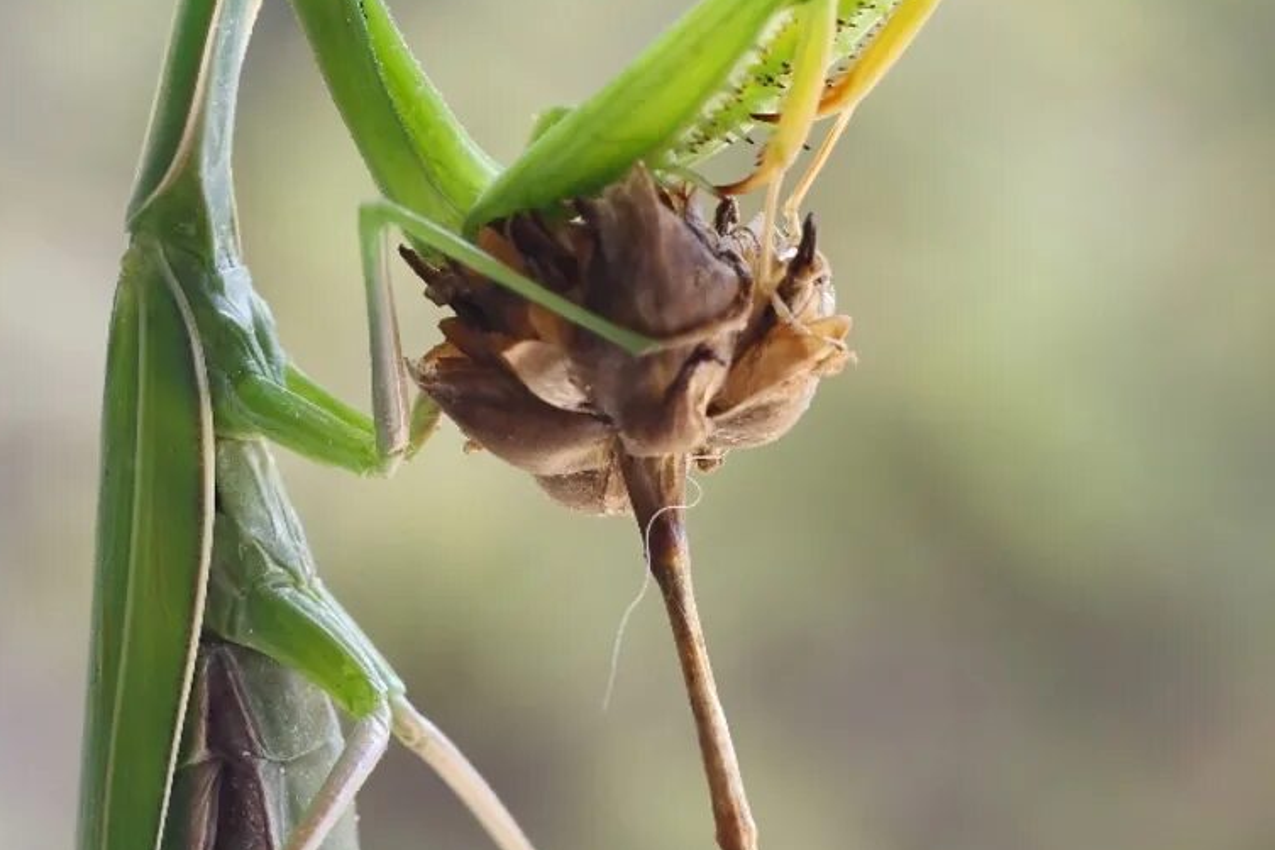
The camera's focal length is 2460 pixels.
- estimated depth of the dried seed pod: 95 mm
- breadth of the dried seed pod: 17 mm
